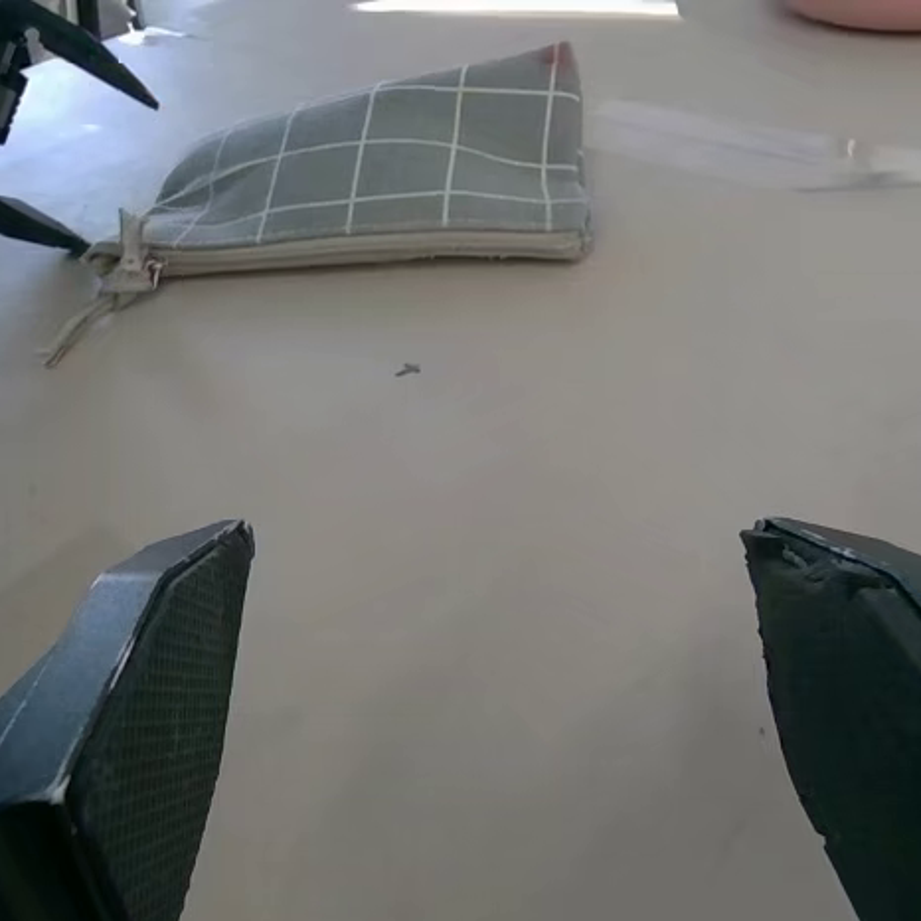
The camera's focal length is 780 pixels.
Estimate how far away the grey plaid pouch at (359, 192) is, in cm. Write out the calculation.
Physical size ≈ 21.4 cm
Endpoints: (97, 244), (582, 148)
Apparent size = √((582 - 97)² + (244 - 148)²) = 494 px
Distance = focal length · physical size / apparent size = 780 · 21.4 / 494 = 33.8 cm
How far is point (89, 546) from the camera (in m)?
0.227
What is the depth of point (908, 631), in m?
0.068
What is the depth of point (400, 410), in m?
0.247
